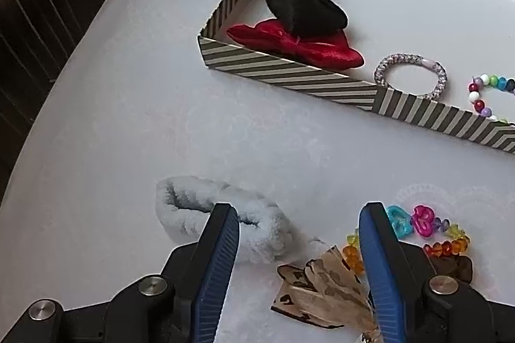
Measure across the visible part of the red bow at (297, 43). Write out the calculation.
Physical size ≈ 10.8 cm
Endpoints: (226, 29), (362, 57)
Apparent size = √((362 − 226)² + (57 − 29)²) = 139 px
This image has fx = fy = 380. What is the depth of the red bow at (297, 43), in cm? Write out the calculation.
Depth = focal length × physical size ÷ apparent size = 380 × 10.8 ÷ 139 = 29.5 cm
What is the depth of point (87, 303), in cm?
20.8
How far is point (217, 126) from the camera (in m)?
0.288
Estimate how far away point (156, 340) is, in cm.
6.3
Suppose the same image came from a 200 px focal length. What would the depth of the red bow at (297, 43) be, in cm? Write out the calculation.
Depth = focal length × physical size ÷ apparent size = 200 × 10.8 ÷ 139 = 15.5 cm
